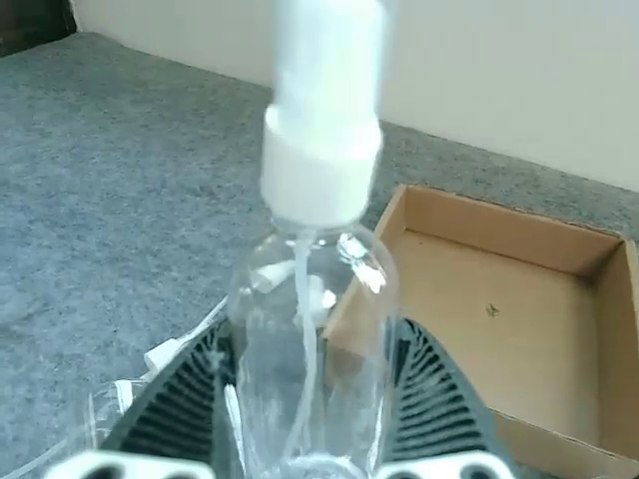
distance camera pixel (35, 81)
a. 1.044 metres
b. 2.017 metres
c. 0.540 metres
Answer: c.
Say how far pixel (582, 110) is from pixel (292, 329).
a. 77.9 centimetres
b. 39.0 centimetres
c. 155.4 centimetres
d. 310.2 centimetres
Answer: b.
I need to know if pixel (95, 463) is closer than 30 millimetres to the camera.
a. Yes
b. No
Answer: b.
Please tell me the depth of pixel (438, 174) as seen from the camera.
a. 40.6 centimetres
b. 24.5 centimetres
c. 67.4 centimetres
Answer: a.
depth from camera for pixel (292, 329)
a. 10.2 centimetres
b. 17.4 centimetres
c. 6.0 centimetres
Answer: a.
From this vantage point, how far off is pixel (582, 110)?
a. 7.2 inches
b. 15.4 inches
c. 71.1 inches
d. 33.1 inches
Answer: b.
